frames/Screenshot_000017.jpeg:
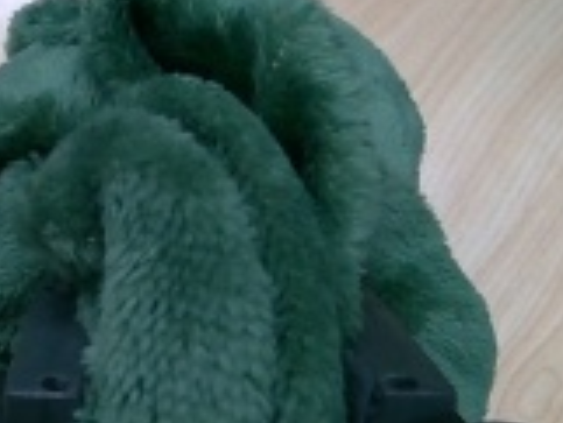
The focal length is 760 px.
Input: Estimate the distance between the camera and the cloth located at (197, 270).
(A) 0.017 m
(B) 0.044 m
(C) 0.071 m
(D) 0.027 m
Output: (C)
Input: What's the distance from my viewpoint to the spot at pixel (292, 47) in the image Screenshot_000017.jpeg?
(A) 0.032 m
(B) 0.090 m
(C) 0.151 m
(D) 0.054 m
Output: (B)
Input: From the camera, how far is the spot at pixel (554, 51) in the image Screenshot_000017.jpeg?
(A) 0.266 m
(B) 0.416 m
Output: (B)
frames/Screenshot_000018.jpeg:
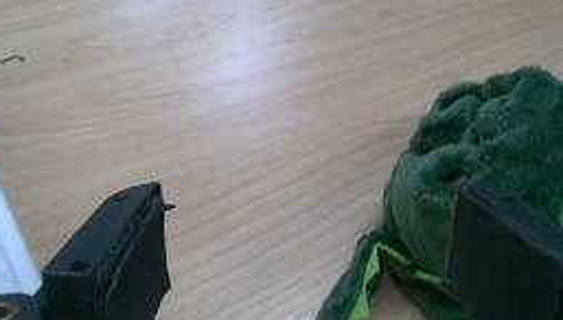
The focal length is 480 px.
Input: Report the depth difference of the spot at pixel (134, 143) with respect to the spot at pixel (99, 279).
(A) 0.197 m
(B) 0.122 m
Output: (A)
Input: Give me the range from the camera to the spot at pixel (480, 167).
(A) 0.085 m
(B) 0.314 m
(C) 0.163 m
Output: (C)
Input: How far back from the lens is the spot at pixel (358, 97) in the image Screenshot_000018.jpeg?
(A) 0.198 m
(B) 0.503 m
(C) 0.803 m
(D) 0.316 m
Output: (D)
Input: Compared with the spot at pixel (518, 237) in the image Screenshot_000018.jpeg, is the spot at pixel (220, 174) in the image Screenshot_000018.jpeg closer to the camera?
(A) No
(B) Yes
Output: (A)
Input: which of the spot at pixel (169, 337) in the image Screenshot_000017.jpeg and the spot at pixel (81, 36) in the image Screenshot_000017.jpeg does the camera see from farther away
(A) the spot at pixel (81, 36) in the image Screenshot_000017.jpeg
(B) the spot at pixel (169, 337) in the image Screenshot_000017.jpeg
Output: (A)
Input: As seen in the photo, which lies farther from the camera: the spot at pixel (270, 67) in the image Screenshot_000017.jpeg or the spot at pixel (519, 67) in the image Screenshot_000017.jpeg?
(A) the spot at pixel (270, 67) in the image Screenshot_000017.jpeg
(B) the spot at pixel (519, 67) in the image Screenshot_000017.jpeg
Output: (B)
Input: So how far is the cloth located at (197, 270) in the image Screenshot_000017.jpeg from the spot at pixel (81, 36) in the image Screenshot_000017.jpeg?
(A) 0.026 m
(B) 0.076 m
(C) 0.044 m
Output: (C)
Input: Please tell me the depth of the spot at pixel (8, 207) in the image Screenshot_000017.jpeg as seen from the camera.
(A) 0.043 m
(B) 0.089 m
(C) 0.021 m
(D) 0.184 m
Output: (B)
